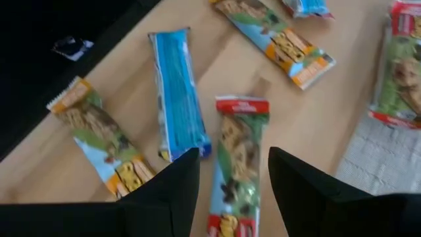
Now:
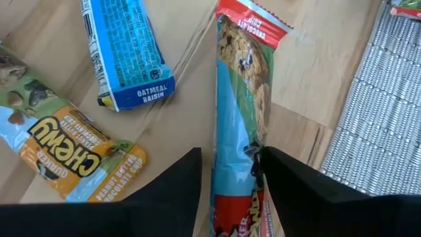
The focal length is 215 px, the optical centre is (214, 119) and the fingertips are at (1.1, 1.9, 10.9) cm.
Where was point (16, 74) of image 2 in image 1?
[112, 130]
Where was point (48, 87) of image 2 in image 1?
[129, 141]
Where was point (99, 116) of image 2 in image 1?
[157, 163]
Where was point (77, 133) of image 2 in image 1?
[144, 175]
